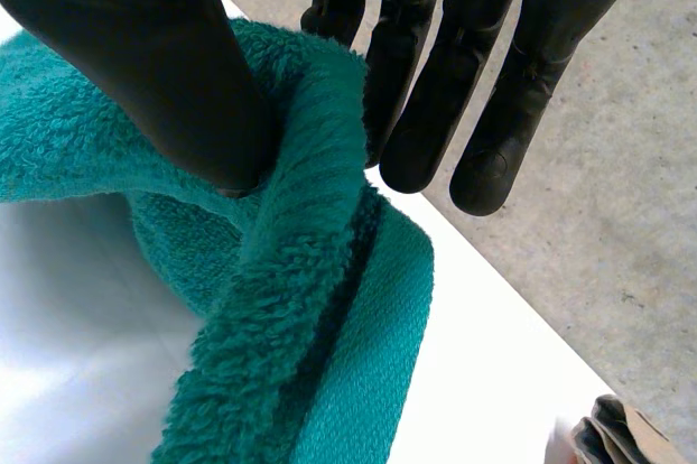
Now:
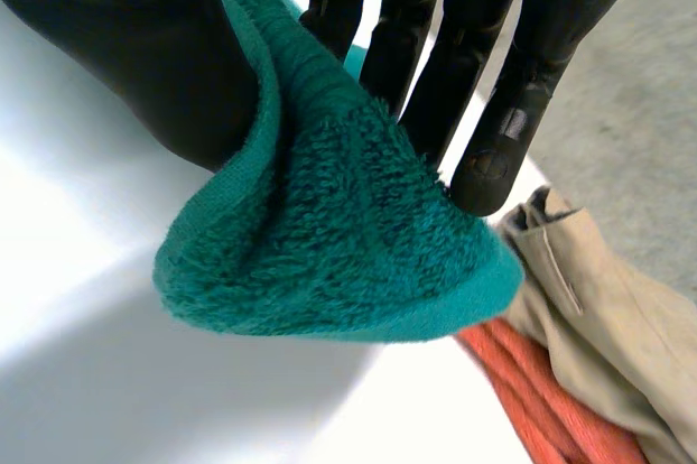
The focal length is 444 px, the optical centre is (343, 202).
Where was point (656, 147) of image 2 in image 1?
[696, 314]
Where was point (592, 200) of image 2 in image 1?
[635, 368]
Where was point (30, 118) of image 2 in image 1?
[72, 399]
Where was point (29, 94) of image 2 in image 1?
[72, 364]
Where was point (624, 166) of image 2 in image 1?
[665, 332]
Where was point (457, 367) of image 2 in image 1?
out of view
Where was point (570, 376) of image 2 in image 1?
out of view
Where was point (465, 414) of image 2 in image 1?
out of view
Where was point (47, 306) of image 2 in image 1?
out of view
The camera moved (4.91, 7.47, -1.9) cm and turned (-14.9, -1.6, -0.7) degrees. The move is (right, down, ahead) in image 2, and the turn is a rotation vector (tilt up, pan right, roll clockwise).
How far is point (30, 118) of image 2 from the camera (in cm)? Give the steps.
Match in image 1: (72, 399)
Lens distortion: small
Corrected for the turn = (72, 399) rotated by (14.9, 1.6, 0.7) degrees = (106, 268)
Shift in y = 268 - 118 = 150 px
Pixels from centre = 268 - 202 = 66 px
Depth = (focal length * move down - pixels from centre * move ahead) / shift = (444 * 7.47 - 66 * (-1.9)) / 150 = (3316.68 - (-125.4)) / 150 = 3442.08 / 150 = 22.9 cm
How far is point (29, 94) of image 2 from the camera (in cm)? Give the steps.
Match in image 1: (72, 364)
Lens distortion: small
Corrected for the turn = (72, 364) rotated by (14.9, 1.6, 0.7) degrees = (102, 238)
Shift in y = 238 - 94 = 144 px
Pixels from centre = 238 - 202 = 36 px
Depth = (focal length * move down - pixels from centre * move ahead) / shift = (444 * 7.47 - 36 * (-1.9)) / 144 = (3316.68 - (-68.4)) / 144 = 3385.08 / 144 = 23.5 cm
